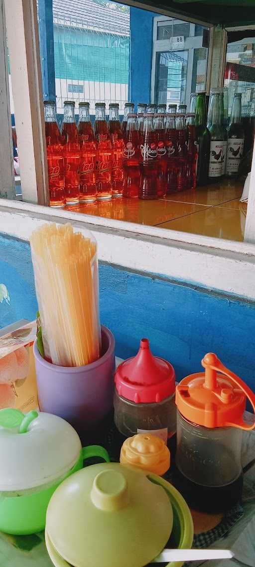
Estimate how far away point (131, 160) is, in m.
1.42
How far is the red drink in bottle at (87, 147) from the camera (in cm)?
135.4
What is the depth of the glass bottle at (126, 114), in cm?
147.1
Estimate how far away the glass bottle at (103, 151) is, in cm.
140.2
